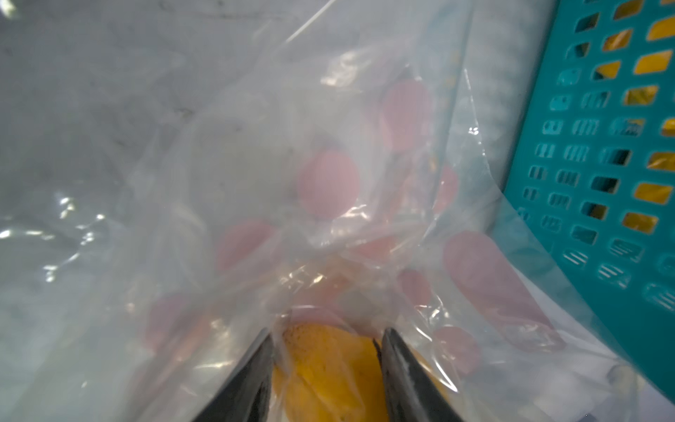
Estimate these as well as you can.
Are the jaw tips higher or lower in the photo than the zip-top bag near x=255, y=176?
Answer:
Lower.
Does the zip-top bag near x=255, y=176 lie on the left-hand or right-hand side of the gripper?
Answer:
Left.
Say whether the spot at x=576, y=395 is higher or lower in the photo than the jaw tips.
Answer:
Lower.
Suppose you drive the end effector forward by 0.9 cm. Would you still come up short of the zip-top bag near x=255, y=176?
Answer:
Yes.
